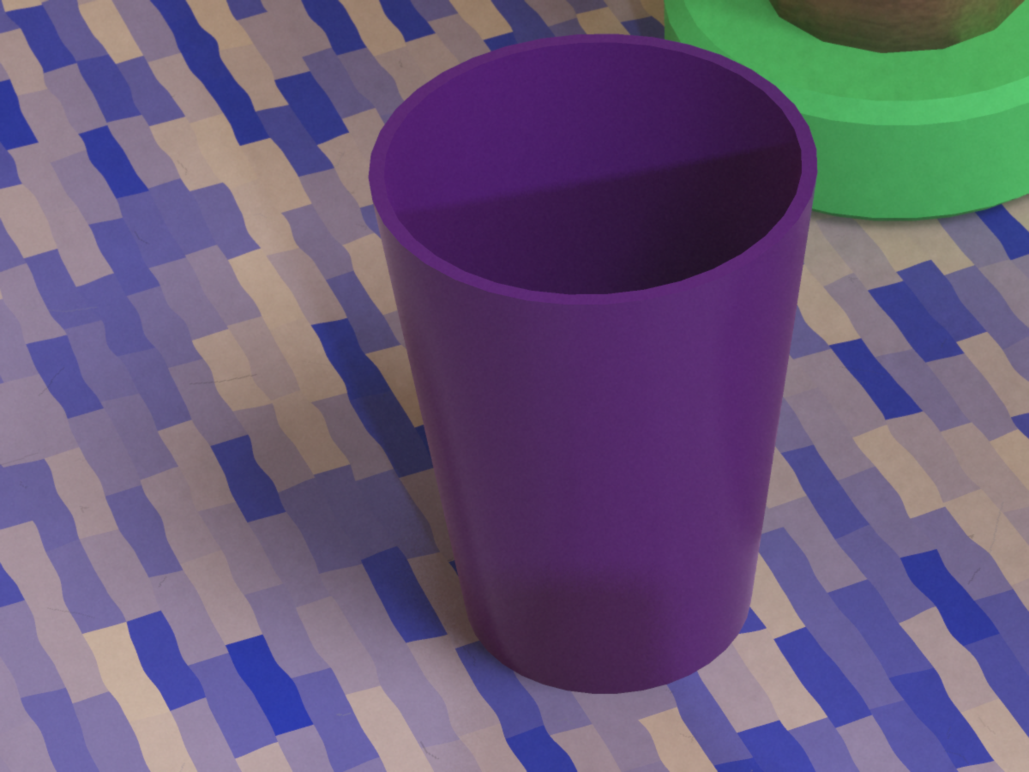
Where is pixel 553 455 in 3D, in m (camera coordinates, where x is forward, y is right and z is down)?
(0.751, 0.008, 0.013)

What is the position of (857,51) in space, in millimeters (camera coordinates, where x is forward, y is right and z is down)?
(912, 81, -79)

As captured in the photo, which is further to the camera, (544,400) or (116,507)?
(116,507)

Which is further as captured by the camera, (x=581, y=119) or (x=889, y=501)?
(x=889, y=501)

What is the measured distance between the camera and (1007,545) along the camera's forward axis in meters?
0.831

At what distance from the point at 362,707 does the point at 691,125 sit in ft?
0.451

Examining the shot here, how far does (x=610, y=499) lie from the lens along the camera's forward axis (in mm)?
758

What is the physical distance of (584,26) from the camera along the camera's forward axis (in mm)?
985

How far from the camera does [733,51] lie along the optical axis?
2.999 ft

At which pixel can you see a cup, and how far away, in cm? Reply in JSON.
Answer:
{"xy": [598, 396], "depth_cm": 73.7}

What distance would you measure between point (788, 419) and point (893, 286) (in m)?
0.053

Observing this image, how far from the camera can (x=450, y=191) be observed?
78.6cm

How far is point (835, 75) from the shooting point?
905mm

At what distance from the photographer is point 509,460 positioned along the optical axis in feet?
2.481

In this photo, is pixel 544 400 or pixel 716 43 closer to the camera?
pixel 544 400

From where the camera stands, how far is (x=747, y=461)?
0.770 meters

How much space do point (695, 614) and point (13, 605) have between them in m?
0.149
